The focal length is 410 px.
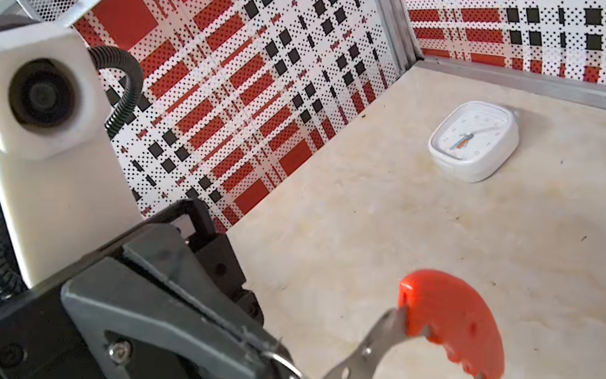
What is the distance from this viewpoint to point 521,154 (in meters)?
0.543

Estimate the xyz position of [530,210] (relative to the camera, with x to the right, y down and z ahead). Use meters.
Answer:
(0.256, 0.026, 0.482)

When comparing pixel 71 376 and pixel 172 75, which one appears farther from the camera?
pixel 172 75

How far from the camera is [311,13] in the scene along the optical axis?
2.465 ft

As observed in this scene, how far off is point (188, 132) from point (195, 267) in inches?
23.94

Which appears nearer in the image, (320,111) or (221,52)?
(221,52)

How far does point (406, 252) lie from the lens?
1.693 feet

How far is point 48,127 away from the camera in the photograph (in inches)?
4.90

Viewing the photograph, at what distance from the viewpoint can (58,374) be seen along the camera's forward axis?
0.130 metres

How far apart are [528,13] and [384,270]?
0.404m

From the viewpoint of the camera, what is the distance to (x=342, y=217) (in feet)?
2.009

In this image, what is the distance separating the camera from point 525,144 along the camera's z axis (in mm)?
551

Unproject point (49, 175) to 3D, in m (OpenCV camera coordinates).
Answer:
(-0.086, -0.004, 0.133)

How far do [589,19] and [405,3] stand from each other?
0.314m

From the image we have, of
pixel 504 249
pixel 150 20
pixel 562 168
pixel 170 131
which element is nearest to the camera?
pixel 504 249

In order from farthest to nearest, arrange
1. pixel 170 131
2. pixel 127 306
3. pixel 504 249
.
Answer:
pixel 170 131 → pixel 504 249 → pixel 127 306

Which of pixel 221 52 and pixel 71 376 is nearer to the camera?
pixel 71 376

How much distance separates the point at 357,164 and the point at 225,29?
29.7 cm

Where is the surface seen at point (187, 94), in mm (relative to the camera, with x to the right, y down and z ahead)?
(-195, -145, 686)

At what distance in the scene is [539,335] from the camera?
38.3cm

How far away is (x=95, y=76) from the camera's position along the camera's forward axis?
0.129 metres

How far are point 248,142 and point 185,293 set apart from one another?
2.172 feet
